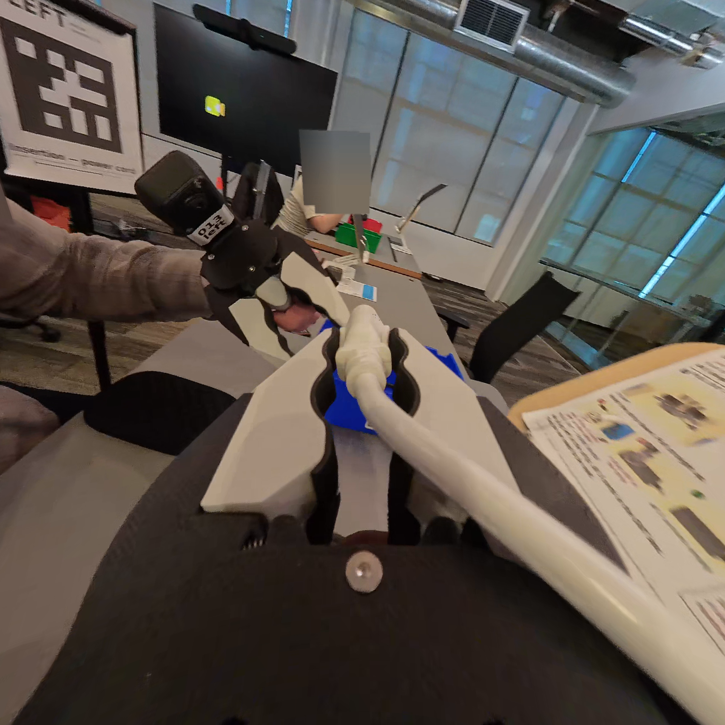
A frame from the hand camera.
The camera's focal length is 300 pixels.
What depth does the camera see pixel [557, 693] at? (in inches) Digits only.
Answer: 1.5
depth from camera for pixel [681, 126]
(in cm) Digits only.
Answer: 359.7
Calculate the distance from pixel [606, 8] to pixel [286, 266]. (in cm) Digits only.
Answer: 454.9
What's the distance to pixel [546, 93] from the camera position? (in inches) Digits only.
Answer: 161.4
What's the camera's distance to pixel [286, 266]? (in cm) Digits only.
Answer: 26.6
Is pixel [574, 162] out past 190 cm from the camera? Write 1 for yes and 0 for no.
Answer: 1
